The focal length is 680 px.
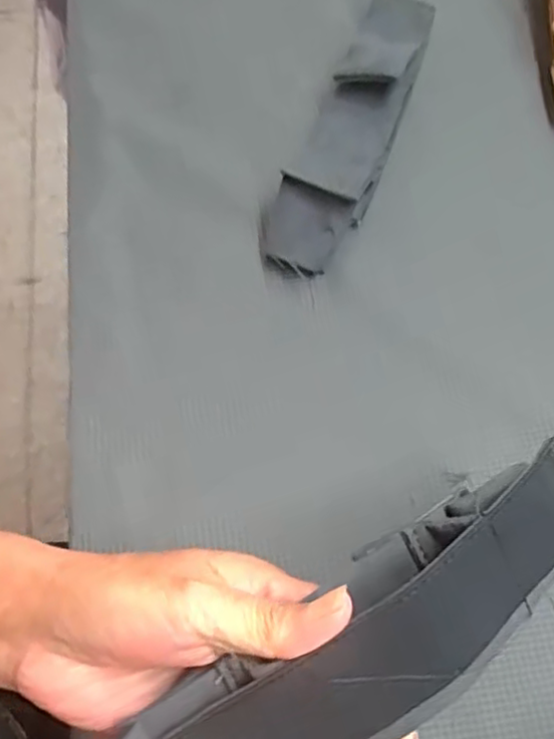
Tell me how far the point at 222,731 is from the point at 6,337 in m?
1.351

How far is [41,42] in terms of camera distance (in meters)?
1.974

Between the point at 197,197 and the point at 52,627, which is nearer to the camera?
the point at 52,627

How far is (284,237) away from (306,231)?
0.013 m

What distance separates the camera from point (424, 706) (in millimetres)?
215

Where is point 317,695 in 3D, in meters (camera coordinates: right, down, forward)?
(0.013, 0.105, 0.211)

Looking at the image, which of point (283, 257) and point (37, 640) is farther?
point (283, 257)

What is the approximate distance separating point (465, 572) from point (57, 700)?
141 mm

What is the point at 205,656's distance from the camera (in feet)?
0.710

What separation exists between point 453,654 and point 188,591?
8.9 cm

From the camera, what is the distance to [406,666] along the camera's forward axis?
0.211m

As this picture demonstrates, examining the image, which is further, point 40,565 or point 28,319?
point 28,319

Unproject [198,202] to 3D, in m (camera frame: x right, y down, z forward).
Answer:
(-0.046, -0.099, 0.422)

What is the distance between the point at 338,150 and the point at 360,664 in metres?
0.304

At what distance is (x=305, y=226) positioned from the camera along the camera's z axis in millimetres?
383

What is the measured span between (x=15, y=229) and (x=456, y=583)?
1.533 m

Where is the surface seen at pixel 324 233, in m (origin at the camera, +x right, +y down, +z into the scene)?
(0.027, -0.075, 0.387)

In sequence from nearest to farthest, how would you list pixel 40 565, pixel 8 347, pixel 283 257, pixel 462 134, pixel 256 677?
pixel 256 677, pixel 40 565, pixel 283 257, pixel 462 134, pixel 8 347

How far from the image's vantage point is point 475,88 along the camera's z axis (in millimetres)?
459

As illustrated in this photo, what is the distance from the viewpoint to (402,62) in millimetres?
423

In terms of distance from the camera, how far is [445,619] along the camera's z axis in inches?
8.45

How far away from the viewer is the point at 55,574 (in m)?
0.228

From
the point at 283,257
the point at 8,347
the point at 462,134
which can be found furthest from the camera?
the point at 8,347
